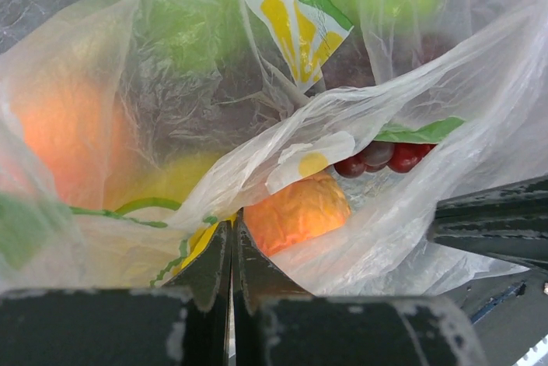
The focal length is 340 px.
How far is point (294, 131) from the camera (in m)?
0.142
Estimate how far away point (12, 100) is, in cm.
20.3
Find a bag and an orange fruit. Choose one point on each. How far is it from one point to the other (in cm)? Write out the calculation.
Bag: pixel (150, 112), depth ≈ 20.9 cm
Orange fruit: pixel (79, 128), depth ≈ 20.9 cm
Gap in the image plane ≈ 4.5 cm
Depth gap = 20.9 - 20.9 = 0.0 cm
Straight-line distance = √(gap in the image plane² + depth gap²) = √(4.5² + 0.0²) = 4.5 cm
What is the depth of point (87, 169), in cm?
21.6
